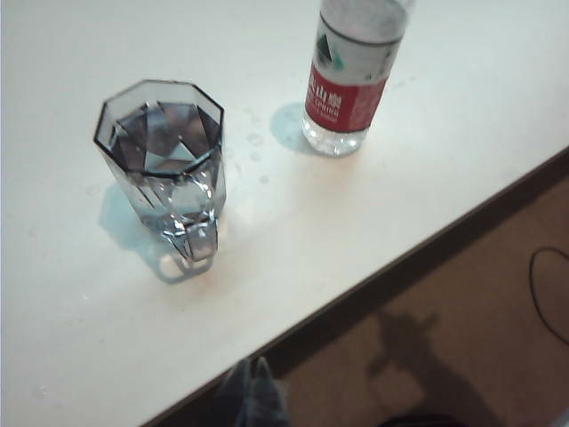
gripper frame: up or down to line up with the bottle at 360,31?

up

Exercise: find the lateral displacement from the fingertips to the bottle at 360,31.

5.5 cm right

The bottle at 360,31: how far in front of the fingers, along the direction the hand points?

24.6 cm

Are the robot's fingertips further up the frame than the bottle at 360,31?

no

